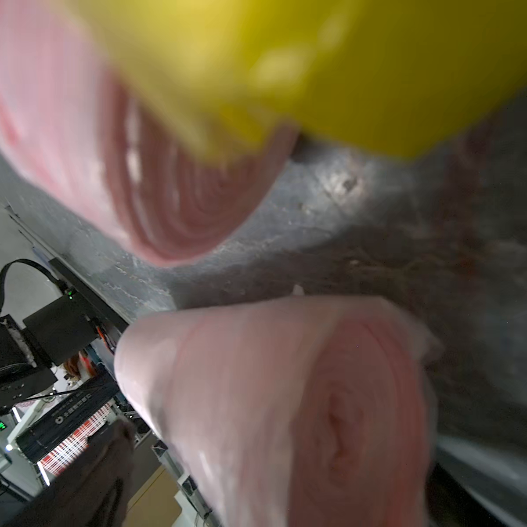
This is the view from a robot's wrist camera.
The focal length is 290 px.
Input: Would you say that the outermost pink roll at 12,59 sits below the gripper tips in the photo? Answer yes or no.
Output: No.
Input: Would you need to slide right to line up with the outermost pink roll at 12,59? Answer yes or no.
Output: No.
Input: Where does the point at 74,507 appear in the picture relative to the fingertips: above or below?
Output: Below.
